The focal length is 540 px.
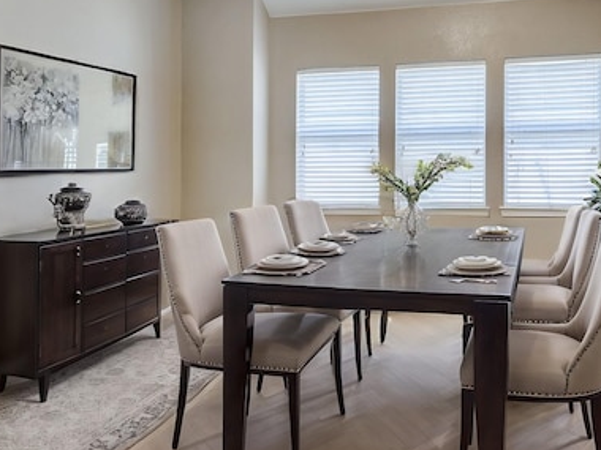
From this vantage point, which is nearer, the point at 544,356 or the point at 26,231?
the point at 544,356

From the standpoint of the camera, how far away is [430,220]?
15.9ft

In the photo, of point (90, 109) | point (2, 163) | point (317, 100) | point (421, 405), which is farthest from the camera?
point (317, 100)

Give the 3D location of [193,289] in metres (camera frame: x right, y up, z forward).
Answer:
(-0.48, -0.29, 2.63)

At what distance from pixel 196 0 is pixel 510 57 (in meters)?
2.90

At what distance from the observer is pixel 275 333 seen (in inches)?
98.9

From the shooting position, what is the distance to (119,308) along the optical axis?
3.86 m

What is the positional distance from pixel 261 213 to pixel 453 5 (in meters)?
2.79

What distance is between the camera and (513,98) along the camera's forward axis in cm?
452

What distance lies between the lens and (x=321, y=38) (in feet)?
16.8

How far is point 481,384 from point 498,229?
5.70ft

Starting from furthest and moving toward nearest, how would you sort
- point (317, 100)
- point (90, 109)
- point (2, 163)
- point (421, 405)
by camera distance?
point (317, 100) → point (90, 109) → point (2, 163) → point (421, 405)

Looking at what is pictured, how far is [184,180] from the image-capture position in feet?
17.2

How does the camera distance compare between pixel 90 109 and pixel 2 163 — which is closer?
pixel 2 163

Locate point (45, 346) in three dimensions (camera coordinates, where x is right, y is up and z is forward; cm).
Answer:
(-139, -66, 331)

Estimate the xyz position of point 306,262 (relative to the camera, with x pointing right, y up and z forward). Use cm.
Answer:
(3, -17, 246)

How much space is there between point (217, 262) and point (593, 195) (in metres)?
3.16

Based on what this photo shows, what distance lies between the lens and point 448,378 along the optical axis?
3.29 meters

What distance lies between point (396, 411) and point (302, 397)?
0.55m

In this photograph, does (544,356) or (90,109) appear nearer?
(544,356)

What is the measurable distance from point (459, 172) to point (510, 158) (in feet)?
1.52

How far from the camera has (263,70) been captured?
517cm

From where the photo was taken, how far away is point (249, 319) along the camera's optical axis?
7.38 feet
